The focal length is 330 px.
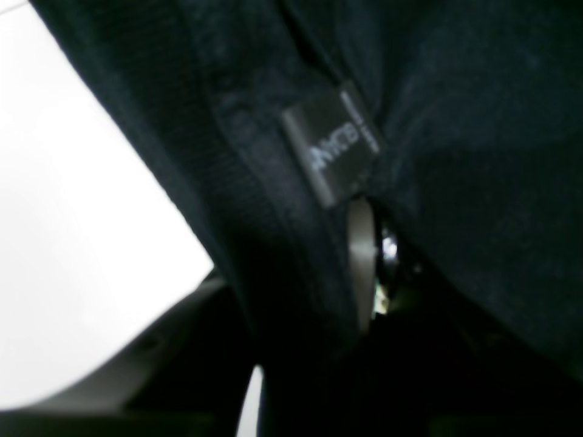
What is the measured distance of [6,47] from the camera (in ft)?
0.453

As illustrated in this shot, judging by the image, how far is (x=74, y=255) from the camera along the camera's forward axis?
0.160 m

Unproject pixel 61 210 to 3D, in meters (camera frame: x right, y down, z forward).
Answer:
(-0.100, -0.003, 0.155)

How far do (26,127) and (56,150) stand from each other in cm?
1.5

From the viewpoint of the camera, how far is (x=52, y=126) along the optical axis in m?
0.143

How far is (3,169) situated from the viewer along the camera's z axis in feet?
0.513

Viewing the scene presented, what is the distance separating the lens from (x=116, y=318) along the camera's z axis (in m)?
0.165

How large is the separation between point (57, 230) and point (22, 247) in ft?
0.078

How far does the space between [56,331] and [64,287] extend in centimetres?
2.7

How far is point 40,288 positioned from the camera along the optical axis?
0.562 feet

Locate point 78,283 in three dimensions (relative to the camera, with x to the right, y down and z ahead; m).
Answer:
(-0.099, 0.031, 0.164)

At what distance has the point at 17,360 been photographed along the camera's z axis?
0.625 feet

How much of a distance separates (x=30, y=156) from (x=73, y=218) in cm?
3.0

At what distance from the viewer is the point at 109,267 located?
158 mm

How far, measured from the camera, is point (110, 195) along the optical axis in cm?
14.7

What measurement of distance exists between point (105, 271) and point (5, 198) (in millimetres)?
54

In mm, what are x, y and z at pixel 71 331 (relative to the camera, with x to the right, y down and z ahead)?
(-107, 56, 174)
